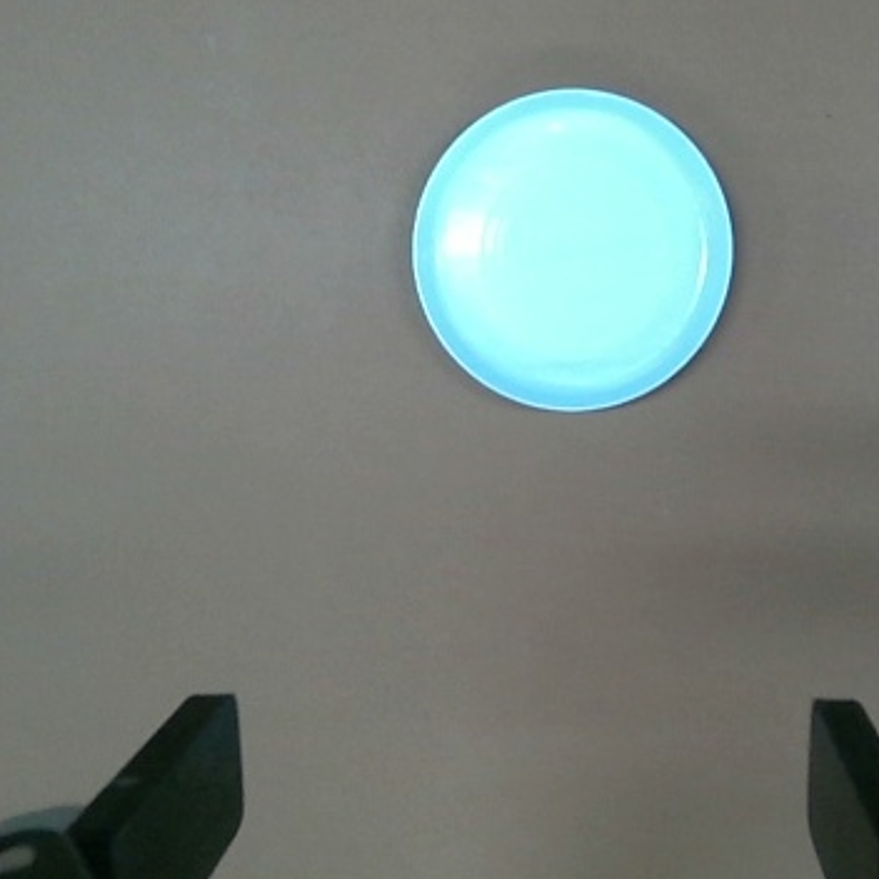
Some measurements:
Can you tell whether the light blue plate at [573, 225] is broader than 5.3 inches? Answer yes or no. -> Yes.
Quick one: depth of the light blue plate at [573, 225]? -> Looks like 22.6 inches.
